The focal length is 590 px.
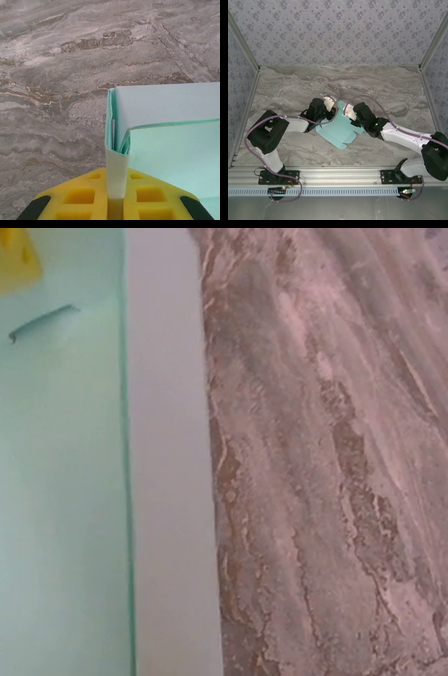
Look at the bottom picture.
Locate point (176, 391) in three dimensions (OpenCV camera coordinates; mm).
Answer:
(-10, -13, 124)

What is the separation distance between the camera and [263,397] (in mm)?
306

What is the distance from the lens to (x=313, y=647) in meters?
0.278

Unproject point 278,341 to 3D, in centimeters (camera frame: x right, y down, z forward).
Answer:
(2.9, -5.9, 32.7)

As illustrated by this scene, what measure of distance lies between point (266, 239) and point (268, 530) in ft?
0.561

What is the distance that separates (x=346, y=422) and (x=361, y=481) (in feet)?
0.113

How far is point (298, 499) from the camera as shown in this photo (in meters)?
0.301

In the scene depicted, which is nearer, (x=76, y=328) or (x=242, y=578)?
(x=76, y=328)

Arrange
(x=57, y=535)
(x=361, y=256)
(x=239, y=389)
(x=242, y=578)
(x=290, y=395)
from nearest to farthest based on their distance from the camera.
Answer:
(x=57, y=535)
(x=242, y=578)
(x=239, y=389)
(x=290, y=395)
(x=361, y=256)

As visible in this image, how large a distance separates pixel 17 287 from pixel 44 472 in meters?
0.046

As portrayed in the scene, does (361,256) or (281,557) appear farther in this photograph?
(361,256)

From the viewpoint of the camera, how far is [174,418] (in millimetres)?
121

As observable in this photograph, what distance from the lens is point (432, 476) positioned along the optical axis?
0.386 metres

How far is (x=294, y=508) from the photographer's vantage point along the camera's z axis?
11.68 inches

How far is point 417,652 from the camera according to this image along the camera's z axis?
1.073ft

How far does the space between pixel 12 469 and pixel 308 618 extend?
178 mm

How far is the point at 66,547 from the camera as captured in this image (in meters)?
0.139

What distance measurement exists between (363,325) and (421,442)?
83 millimetres

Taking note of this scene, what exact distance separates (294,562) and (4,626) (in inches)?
6.70

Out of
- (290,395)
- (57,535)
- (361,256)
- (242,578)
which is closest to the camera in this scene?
(57,535)

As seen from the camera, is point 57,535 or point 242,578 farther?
point 242,578

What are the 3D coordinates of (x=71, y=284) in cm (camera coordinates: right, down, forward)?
(-3.9, -4.3, 15.0)

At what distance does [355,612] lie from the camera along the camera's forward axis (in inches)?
11.98
